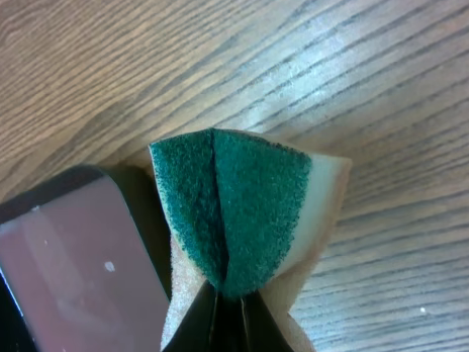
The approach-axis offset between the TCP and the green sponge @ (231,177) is 0.006 metres.
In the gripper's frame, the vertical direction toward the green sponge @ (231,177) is up.
